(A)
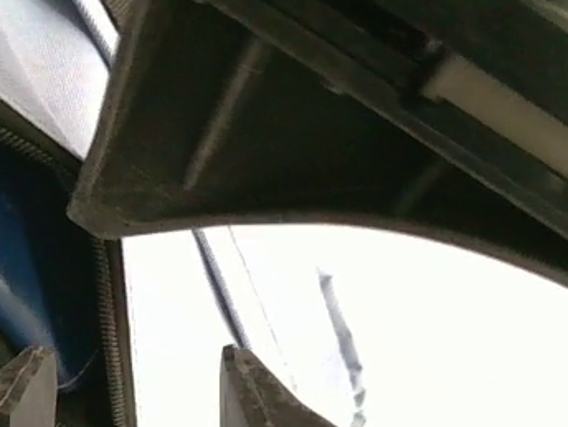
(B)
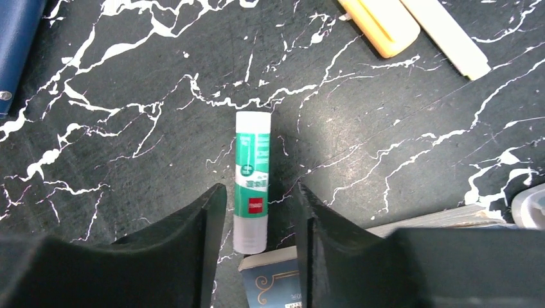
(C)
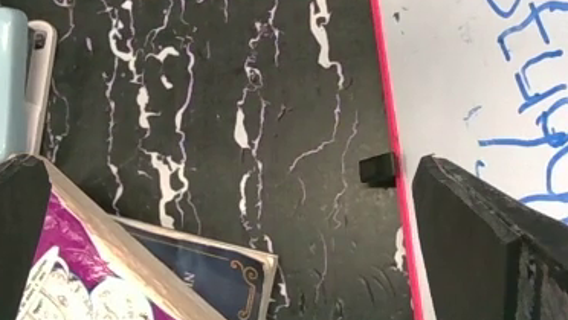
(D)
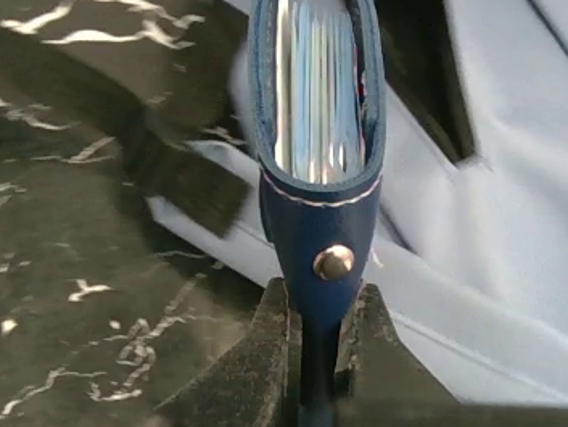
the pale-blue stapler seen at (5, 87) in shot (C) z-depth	17 in
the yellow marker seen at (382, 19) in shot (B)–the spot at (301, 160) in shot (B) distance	4 in
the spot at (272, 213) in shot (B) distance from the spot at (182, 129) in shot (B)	3 in
